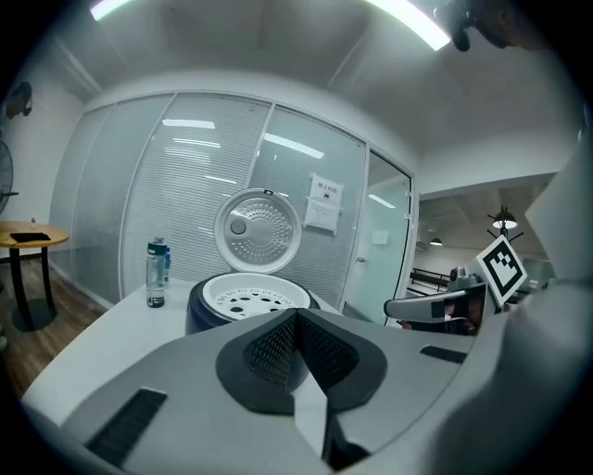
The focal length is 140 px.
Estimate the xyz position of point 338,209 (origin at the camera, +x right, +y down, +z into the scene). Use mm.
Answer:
(407, -276, 1243)

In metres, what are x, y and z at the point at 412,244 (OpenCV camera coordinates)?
(1.567, 0.071, 1.536)

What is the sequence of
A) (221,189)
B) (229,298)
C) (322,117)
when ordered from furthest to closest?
(322,117)
(221,189)
(229,298)

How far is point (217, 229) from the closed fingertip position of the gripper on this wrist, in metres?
0.347

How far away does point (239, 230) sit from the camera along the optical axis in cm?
38.9

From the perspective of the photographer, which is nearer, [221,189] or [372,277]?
[221,189]

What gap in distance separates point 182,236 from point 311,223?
3.431ft

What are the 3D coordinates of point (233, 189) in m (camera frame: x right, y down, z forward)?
(-0.477, -0.384, 1.005)

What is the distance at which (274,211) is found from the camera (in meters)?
0.436

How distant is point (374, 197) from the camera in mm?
1859

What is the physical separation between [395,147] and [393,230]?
45.65 inches

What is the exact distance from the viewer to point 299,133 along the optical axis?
1.133 metres

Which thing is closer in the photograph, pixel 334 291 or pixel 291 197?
pixel 291 197

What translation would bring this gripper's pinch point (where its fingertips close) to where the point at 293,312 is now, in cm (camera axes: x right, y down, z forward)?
(-0.9, 0.3, -0.9)

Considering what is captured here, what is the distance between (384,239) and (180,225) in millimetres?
2393

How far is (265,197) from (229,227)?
0.144m

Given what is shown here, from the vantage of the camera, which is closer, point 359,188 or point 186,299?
point 186,299

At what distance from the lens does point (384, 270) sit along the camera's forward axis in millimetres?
1775

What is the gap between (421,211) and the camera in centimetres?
324.3

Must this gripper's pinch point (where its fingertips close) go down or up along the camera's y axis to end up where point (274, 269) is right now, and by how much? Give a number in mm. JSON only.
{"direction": "down", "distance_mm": 41}

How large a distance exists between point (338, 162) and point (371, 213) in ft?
3.495

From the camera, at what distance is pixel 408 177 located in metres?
1.596

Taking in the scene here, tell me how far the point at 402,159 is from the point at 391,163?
257mm

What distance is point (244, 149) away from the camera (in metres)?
1.010

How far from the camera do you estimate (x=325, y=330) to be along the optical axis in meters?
0.075

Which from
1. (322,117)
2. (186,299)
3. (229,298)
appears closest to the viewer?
(229,298)

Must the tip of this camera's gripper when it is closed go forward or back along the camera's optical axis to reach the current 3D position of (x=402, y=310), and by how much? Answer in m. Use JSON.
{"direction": "forward", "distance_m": 0.021}
